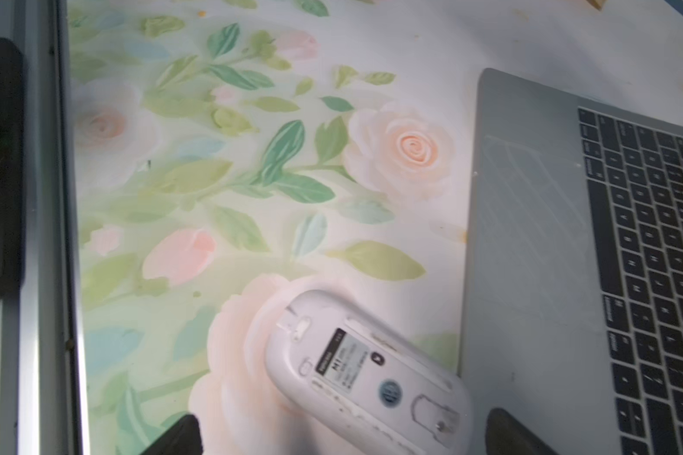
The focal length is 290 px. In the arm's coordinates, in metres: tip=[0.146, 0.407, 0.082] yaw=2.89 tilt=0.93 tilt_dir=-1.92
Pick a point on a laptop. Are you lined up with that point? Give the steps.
Laptop: at (604, 343)
Going straight down, the gripper lands at: (324, 418)
Offset right in the image ≈ 0.186 m
Offset up in the image ≈ 0.041 m
Image right, in the arm's axes = (cos(yaw), sin(yaw)) = (cos(2.89), sin(2.89)) = (-0.969, 0.249)
Image up, in the arm's axes = (-sin(yaw), cos(yaw)) = (-0.249, -0.969)
Move = offset right × image right + offset up × image up = 0.186 × (-0.969, 0.249) + 0.041 × (-0.249, -0.969) = (-0.190, 0.007) m
Target = tip + move = (0.146, 0.407) + (-0.190, 0.007) = (-0.044, 0.414) m
Distance to move = √((-0.190)² + 0.007²) = 0.190 m
Lined up (within 0.02 m)? 0.190 ≥ 0.02, so no
